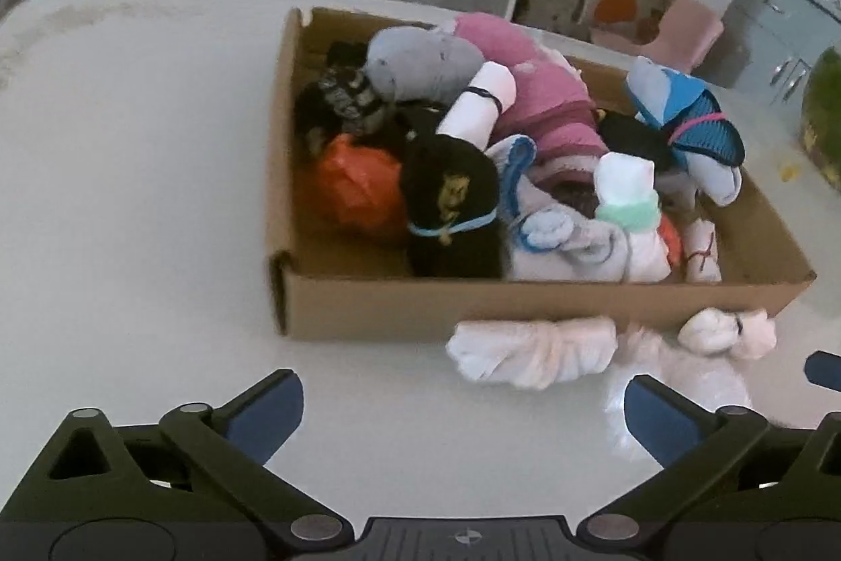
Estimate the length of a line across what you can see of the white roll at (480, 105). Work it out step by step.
Real size ~ 2.2 cm
Edge pixels: (461, 94), (498, 116)
Size in pixels = sqrt((498 - 461)**2 + (116 - 94)**2) = 43 px
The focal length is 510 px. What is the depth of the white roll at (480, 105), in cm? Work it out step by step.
Distance = focal length * real size / size in pixels = 510 * 2.2 / 43 = 26.1 cm
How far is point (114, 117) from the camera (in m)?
0.245
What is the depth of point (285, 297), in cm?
17.7
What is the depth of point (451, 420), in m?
0.197
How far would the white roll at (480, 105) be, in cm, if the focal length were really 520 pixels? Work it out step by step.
Distance = focal length * real size / size in pixels = 520 * 2.2 / 43 = 26.6 cm
